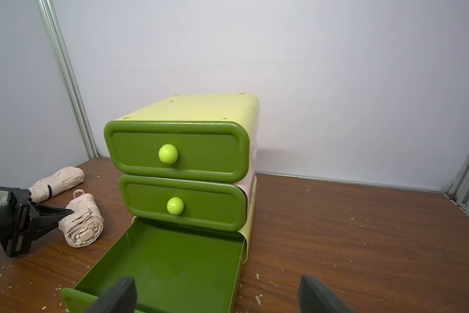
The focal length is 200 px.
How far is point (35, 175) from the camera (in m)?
0.687
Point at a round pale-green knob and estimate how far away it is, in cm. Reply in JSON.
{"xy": [168, 152], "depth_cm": 25.1}
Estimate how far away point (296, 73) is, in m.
0.511
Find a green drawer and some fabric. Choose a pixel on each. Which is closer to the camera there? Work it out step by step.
Green drawer: at (214, 202), depth: about 27.9 cm
Fabric: at (82, 225), depth: about 39.9 cm
Compare the depths: 27.9 < 39.9
Closer to the camera: green drawer
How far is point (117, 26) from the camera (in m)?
0.623
